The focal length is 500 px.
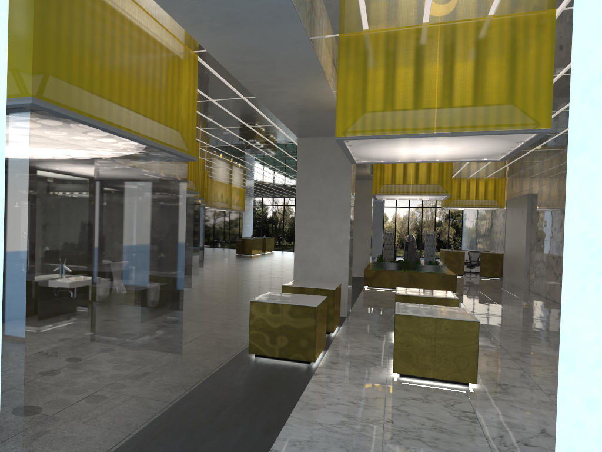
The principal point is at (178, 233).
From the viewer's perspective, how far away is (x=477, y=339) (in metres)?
8.30

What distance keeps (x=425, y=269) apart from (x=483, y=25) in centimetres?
1598

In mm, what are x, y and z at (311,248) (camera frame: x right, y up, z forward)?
(4029, -457, 15300)

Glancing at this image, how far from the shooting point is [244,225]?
53016 mm

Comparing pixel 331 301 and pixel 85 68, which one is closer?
pixel 85 68

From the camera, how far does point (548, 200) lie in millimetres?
21026

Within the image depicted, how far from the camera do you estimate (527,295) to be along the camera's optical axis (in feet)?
70.6

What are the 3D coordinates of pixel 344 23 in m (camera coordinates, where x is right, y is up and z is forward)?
(2.66, 3.37, 8.05)

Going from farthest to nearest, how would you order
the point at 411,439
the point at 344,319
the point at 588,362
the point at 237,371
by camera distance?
the point at 344,319 > the point at 237,371 > the point at 411,439 > the point at 588,362

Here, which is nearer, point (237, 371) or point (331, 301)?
point (237, 371)

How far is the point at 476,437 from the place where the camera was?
6.38 m

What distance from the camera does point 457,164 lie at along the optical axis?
2420cm

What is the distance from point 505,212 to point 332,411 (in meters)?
26.9

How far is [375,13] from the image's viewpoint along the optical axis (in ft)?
25.2

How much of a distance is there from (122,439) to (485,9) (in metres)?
7.89

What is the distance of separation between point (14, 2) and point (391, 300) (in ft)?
56.3

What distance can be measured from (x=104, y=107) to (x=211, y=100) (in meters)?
7.08

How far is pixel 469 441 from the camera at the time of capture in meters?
6.27

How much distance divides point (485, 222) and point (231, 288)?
82.1 feet

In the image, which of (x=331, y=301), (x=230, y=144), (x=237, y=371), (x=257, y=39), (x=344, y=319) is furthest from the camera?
(x=230, y=144)

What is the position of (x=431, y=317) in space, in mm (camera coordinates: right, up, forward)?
(4305, -1432, 8577)

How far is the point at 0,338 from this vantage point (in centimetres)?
78

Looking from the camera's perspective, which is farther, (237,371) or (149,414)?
(237,371)
